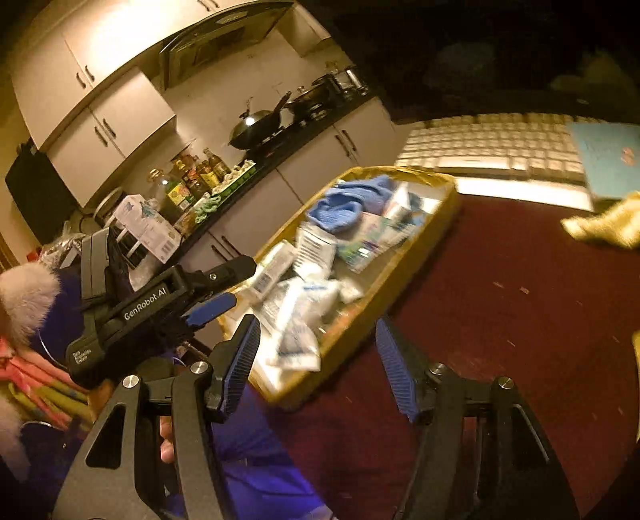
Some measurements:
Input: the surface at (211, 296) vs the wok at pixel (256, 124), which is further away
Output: The wok at pixel (256, 124).
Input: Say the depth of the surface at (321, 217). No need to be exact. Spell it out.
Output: Two hundred fifty-four millimetres.
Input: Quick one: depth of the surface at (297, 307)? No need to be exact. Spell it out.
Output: Two hundred three millimetres.
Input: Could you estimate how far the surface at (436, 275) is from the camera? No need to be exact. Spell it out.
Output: Two hundred ten millimetres.
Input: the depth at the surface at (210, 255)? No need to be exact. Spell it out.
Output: Nine hundred twenty-seven millimetres.
